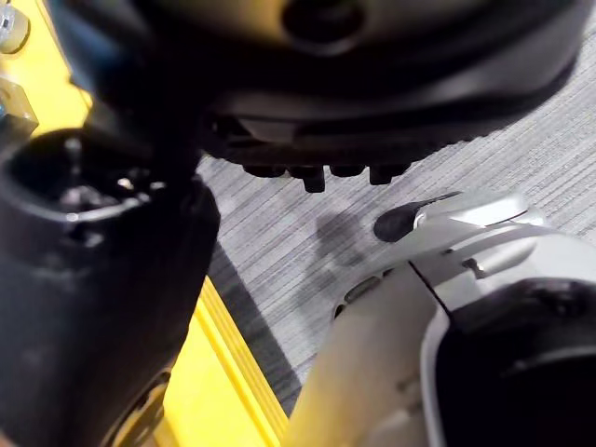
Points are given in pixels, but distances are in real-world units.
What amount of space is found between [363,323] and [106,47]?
0.150 m

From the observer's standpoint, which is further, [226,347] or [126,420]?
[226,347]

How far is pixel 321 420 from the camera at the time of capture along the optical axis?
0.126 m

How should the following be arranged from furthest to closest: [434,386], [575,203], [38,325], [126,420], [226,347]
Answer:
[575,203], [226,347], [434,386], [126,420], [38,325]

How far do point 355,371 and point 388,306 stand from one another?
0.040 m

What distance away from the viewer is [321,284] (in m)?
0.661

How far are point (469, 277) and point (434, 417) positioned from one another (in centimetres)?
7.4

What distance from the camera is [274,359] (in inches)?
26.76

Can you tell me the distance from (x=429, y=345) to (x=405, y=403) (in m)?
0.027

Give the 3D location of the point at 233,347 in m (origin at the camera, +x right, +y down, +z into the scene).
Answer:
(-0.117, 0.197, 0.473)

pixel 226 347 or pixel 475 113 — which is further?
pixel 226 347

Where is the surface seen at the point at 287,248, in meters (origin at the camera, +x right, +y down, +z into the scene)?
(-0.039, 0.046, 0.683)

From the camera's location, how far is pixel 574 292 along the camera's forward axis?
11.5 cm

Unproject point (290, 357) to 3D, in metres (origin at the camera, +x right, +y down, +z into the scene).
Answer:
(-0.032, 0.302, 0.671)

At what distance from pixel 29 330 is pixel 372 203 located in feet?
2.095

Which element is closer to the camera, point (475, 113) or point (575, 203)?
point (475, 113)

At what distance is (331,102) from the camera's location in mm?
45

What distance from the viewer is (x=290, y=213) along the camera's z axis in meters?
0.685

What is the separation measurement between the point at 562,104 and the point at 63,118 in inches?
39.23

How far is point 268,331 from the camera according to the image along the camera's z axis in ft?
2.248

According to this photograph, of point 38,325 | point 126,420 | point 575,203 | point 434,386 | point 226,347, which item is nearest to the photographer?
point 38,325

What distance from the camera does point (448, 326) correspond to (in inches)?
4.99

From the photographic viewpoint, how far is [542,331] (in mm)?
107
